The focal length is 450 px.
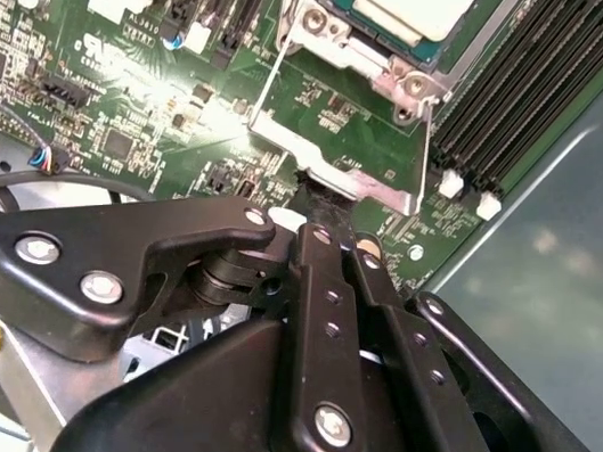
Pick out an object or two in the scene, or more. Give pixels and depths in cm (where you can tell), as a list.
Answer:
- thin silvery wire locking lever (274, 71)
- silvery metal tongue (332, 174)
- green circuit board (146, 71): 18.2 cm
- cpu cover (375, 66): 17.6 cm

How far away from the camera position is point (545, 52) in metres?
0.178

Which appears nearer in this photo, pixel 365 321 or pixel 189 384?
pixel 189 384

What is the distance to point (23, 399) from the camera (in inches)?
2.57

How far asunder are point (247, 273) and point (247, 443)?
0.058m

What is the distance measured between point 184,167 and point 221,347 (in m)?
0.142

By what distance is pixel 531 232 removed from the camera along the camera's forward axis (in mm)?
188

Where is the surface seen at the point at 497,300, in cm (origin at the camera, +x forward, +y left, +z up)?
(18.7, -8.0, -3.0)

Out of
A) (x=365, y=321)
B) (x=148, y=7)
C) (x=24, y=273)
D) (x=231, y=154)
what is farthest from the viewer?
(x=231, y=154)

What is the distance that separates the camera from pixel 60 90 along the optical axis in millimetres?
179

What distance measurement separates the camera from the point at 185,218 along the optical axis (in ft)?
0.326

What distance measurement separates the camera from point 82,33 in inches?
6.90

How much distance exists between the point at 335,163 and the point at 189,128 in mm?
65

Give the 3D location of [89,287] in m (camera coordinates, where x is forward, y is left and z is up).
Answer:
(0.067, 0.032, -0.009)

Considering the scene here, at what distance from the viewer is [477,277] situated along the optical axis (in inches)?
8.09

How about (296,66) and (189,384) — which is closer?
(189,384)

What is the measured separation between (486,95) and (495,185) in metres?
0.037

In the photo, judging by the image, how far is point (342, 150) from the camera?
0.199 metres
